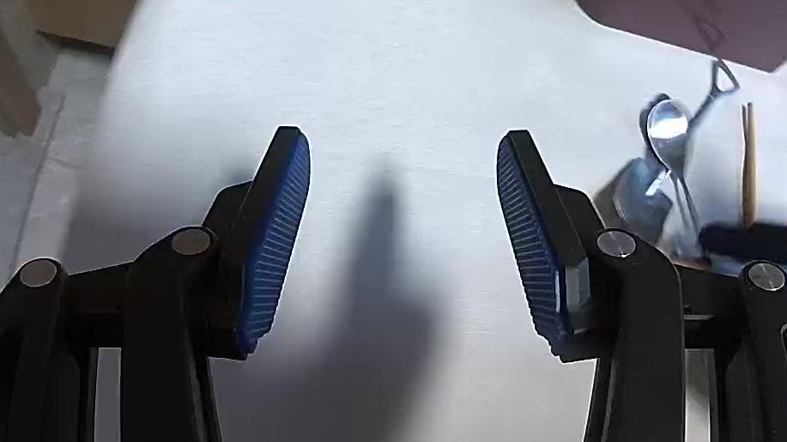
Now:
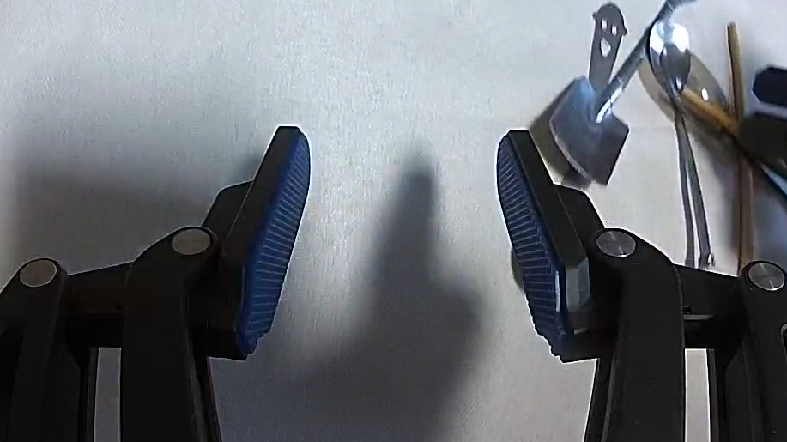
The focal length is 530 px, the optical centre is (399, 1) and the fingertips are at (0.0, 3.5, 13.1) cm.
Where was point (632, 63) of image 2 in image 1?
[677, 147]
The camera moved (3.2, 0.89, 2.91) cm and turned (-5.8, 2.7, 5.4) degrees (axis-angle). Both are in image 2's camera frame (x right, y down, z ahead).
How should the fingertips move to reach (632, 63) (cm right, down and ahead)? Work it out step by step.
In image 1: (677, 147)
Lens distortion: too large to triangulate
Depth ≈ 21.2 cm
Right of the camera ≈ 10.0 cm
Down from the camera ≈ 2.7 cm
Offset = (right, down, depth) − fingertips = (10.0, 2.7, 21.2) − (0.0, 3.5, 13.1) = (10.0, -0.8, 8.1) cm
Is that point where the fingertips would close? no
